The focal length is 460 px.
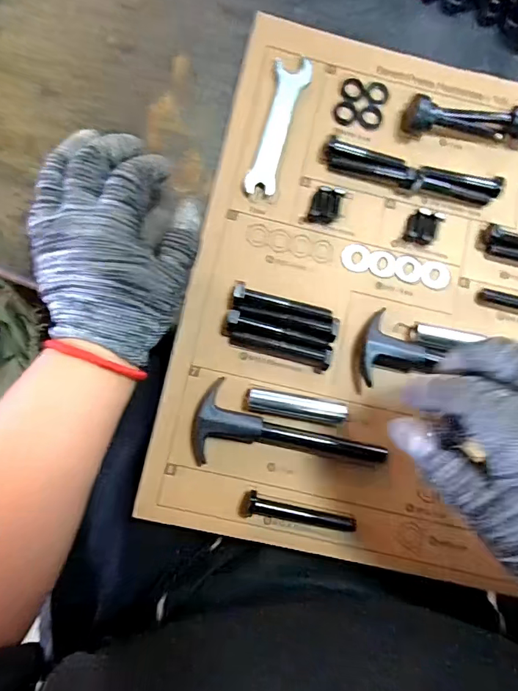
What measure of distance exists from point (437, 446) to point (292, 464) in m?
0.116

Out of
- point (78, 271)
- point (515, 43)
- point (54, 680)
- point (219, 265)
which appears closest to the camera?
point (54, 680)

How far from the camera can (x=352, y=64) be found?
0.350m

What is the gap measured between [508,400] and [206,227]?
22.2 centimetres

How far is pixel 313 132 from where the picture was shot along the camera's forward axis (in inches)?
13.57

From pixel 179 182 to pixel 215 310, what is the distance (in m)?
0.101

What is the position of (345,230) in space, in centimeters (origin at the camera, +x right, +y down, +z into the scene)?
(6.4, -8.5, 33.7)

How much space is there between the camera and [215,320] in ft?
1.060

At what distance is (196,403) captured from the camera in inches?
12.42

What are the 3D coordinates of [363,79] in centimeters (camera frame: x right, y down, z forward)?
(8.1, -20.4, 35.2)

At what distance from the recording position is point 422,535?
31.5 centimetres

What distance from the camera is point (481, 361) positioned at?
0.227 m

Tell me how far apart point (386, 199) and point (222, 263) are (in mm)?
133

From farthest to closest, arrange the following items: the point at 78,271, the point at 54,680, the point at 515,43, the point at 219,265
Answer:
the point at 515,43 > the point at 219,265 > the point at 78,271 > the point at 54,680

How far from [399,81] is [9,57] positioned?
29.4cm

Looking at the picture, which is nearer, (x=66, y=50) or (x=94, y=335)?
(x=94, y=335)

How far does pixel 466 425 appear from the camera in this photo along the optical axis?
0.212 metres

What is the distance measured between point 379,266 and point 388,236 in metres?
0.023

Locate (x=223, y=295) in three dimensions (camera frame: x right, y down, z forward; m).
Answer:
(-0.025, -0.035, 0.325)

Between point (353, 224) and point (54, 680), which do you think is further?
point (353, 224)

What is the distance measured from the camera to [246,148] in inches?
13.26

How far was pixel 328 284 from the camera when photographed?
0.334 metres

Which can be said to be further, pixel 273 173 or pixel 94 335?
pixel 273 173
